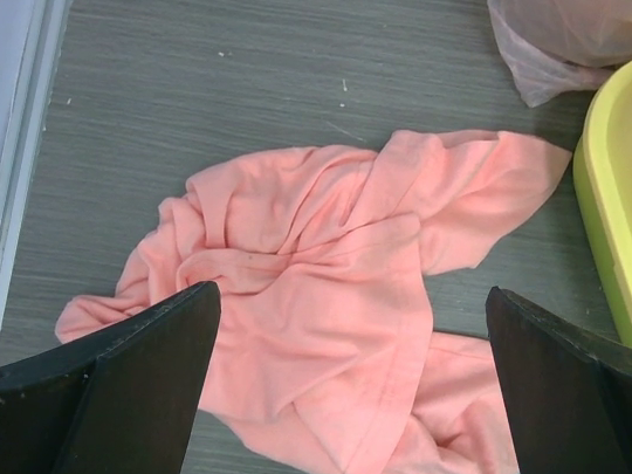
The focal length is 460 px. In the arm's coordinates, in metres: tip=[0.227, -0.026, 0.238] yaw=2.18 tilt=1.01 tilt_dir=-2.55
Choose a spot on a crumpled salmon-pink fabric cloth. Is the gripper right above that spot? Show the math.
Crumpled salmon-pink fabric cloth: pixel (323, 262)
Going straight down, the gripper lands at: (345, 296)
Gap right in the image ≈ -0.016 m
Gap up in the image ≈ 0.024 m
Image right, in the arm's axes = (cos(yaw), sin(yaw)) = (cos(2.18), sin(2.18)) = (-0.572, 0.820)
Image up, in the arm's axes = (-sin(yaw), cos(yaw)) = (-0.820, -0.572)
Move = gap right · image right + gap up · image up = -0.016 · (-0.572, 0.820) + 0.024 · (-0.820, -0.572) = (-0.011, -0.027) m
Goal = tip + move = (0.227, -0.026) + (-0.011, -0.027) = (0.216, -0.053) m
Length of the move = √((-0.011)² + (-0.027)²) = 0.029 m
Lined up (within 0.02 m)? 0.029 ≥ 0.02, so no
